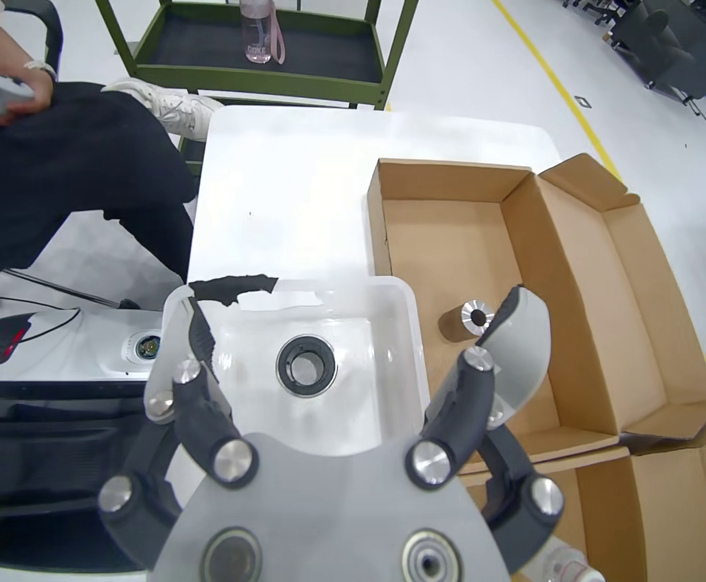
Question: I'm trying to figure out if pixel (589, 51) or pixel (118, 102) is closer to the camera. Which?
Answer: Pixel (118, 102) is closest.

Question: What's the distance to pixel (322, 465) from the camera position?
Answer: Roughly 5.7 centimeters.

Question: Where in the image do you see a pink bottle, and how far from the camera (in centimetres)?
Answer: (258, 32), 66.5 centimeters

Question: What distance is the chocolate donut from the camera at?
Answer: This photo doesn't show any chocolate donut.

